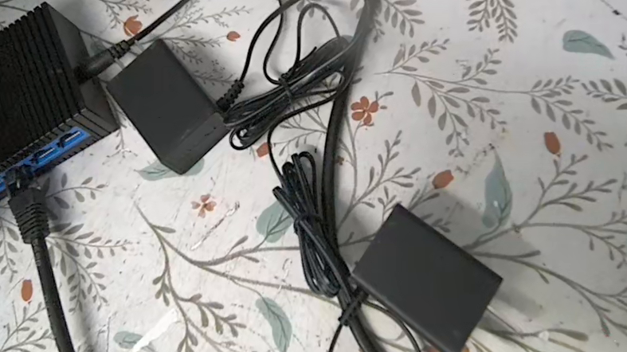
So how long's the power adapter at [417, 272]? Give it in inches. Round it.
2 inches
Is the power adapter at [417, 272]'s width under 2 inches?
yep
How far does the camera sit from the power adapter at [417, 272]? Give it in inches. Round it.
8 inches
